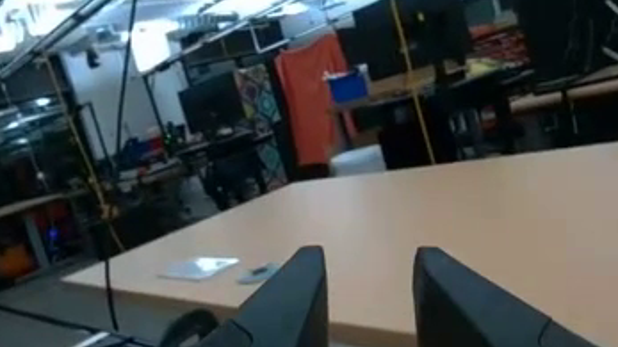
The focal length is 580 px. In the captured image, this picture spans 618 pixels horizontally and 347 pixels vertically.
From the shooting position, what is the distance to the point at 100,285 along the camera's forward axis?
1136 millimetres

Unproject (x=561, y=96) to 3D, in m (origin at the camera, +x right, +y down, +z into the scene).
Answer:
(1.177, -0.356, 2.671)

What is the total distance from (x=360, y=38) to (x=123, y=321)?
2742mm

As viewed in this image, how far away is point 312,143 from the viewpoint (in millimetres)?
4462

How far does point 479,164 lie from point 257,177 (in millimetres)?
4022

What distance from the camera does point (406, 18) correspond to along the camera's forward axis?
3123 millimetres

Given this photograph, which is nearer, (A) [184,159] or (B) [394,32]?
(B) [394,32]

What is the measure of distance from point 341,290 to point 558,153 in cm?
61.6

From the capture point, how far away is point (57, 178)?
589.3 centimetres

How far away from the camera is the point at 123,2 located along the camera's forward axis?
5.504m

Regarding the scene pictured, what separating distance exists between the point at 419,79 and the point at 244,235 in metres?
2.177

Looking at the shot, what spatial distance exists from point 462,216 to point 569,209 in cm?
15.9

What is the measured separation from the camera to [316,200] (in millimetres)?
1377

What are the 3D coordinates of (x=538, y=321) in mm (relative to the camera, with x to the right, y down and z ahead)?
(30, 19, 75)

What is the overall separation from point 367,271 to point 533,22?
2.752 m

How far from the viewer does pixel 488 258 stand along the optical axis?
0.657m

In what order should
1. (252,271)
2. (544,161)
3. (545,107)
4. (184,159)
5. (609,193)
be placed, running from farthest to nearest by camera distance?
(184,159), (545,107), (544,161), (252,271), (609,193)

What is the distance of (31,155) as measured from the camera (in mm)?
5823

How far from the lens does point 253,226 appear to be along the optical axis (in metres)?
1.274

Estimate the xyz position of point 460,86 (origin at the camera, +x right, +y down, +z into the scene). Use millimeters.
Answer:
(796, -458, 3031)

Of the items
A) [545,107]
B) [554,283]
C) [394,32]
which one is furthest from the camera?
[394,32]

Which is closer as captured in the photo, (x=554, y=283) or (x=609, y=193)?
(x=554, y=283)

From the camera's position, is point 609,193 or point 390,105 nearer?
point 609,193
